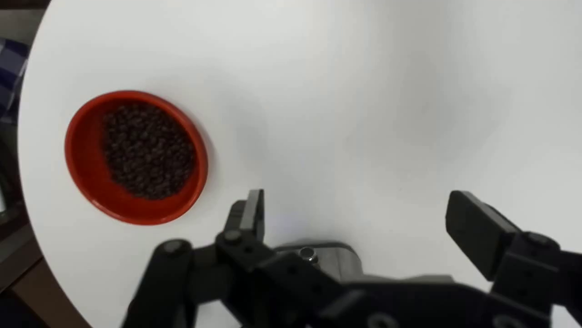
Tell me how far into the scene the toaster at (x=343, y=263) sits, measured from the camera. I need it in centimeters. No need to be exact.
44 centimeters.

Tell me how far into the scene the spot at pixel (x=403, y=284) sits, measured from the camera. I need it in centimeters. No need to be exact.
10 centimeters.

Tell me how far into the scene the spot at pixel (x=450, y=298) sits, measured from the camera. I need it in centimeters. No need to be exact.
9 centimeters.

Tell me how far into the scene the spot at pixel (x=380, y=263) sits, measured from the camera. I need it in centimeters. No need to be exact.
50 centimeters.

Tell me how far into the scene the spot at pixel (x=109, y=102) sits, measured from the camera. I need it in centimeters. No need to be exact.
39 centimeters.

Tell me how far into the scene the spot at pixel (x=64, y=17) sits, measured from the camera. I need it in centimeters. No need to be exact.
41 centimeters.

